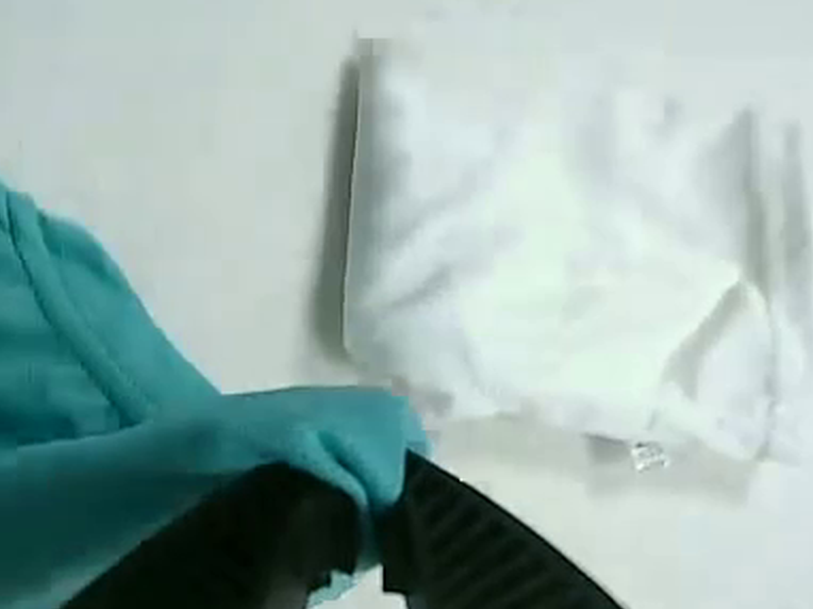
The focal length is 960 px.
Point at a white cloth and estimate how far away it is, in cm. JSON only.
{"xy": [584, 243], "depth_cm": 30.9}
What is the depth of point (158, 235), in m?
0.291
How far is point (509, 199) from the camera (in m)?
0.308
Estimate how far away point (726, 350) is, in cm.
30.6
